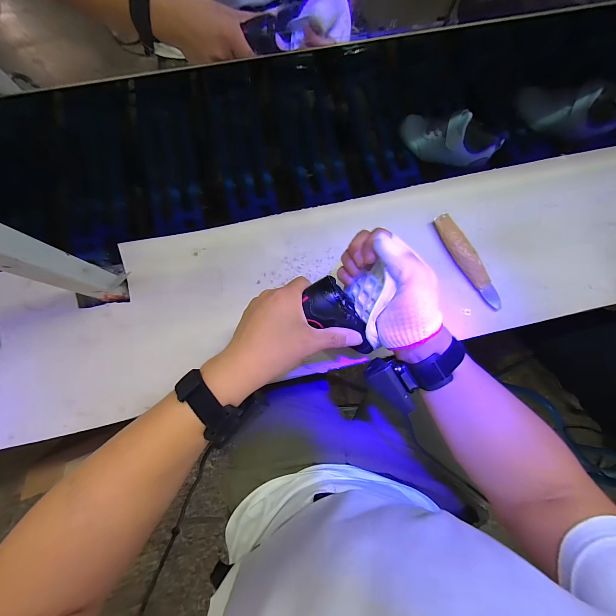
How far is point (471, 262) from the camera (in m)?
0.413
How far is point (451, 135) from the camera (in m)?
0.472
